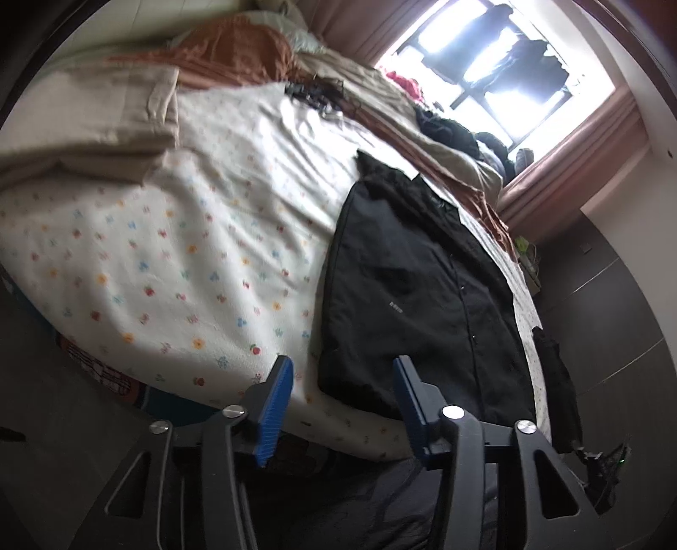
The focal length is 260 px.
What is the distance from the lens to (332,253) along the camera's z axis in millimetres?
255

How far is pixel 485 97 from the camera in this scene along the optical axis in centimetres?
166.7

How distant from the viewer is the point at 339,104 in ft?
2.359

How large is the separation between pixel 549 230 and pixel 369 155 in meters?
1.976

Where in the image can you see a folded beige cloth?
(85, 123)

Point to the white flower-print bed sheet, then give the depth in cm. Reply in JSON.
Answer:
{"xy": [177, 262], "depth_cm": 15.9}

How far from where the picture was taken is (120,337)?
0.114 meters

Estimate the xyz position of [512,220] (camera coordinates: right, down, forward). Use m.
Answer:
(1.247, -0.541, 1.528)

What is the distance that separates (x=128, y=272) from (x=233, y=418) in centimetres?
13.4

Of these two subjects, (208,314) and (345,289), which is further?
(345,289)

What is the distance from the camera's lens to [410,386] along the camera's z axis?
0.301 ft

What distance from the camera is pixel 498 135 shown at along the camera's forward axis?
1.920 meters

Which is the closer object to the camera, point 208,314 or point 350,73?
point 208,314

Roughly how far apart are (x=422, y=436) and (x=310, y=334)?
0.467 feet

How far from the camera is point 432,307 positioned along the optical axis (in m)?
0.308

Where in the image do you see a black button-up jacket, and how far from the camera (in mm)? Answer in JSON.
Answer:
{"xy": [415, 288], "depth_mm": 300}

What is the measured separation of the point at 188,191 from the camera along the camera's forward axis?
7.59 inches

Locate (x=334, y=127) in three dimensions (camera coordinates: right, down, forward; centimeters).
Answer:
(-1.4, -44.2, 58.5)

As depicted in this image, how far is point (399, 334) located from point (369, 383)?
0.246 ft
